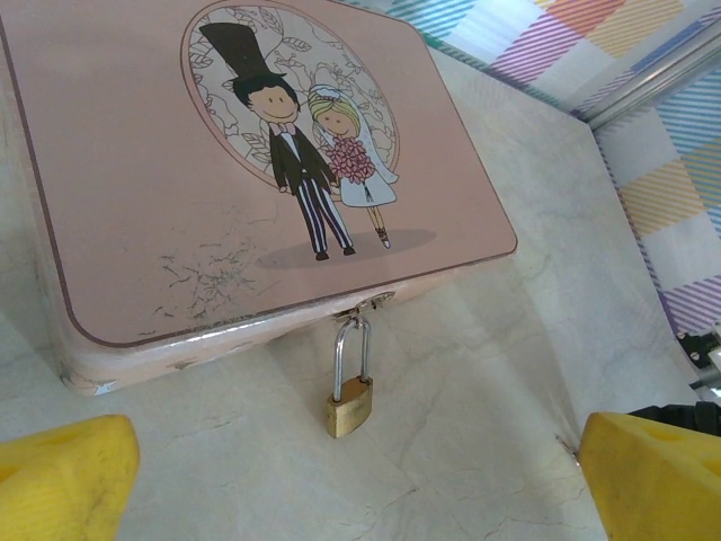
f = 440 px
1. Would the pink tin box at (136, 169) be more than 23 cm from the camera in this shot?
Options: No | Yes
No
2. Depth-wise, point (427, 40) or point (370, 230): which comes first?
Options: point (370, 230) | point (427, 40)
point (370, 230)
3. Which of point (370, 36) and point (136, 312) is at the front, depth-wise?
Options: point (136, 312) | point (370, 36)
point (136, 312)
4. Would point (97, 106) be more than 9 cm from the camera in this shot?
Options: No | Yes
Yes
